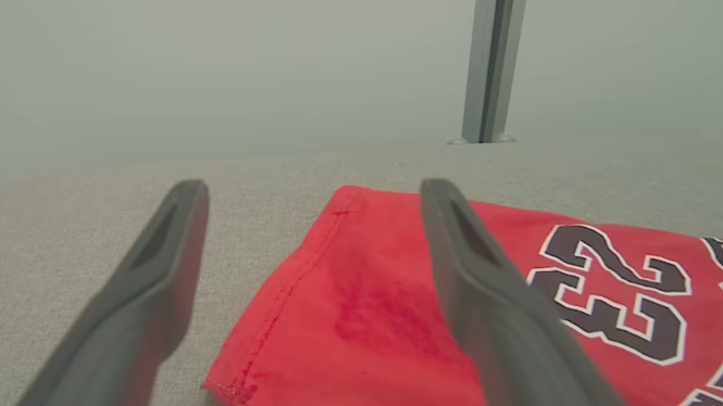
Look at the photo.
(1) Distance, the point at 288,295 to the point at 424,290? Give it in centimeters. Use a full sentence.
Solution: Going straight from the point at 288,295 to the point at 424,290 covers 8 cm.
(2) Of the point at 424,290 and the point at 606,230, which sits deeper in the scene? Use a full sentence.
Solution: Comparing the point at 424,290 with the point at 606,230, the object at greater depth is the point at 606,230.
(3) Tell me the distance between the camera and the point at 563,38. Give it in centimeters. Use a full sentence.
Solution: The point at 563,38 sits 77 cm from the camera.
